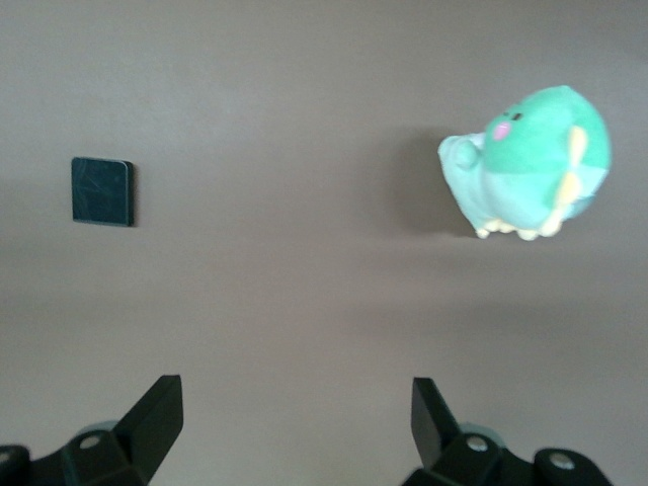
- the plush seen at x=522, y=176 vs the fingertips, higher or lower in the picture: higher
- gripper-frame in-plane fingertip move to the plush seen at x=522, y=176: 185 millimetres to the right, 98 millimetres up
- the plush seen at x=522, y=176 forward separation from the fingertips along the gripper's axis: 189 millimetres
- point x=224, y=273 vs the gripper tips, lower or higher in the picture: higher
